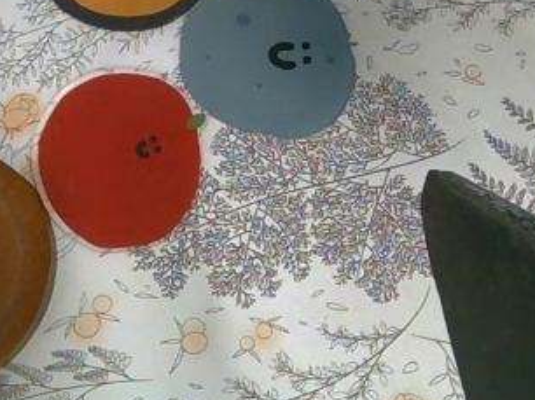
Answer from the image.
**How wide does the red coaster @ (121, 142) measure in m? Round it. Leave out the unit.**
0.08

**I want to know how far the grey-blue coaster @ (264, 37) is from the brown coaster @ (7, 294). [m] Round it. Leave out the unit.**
0.17

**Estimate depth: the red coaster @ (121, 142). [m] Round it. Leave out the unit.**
0.36

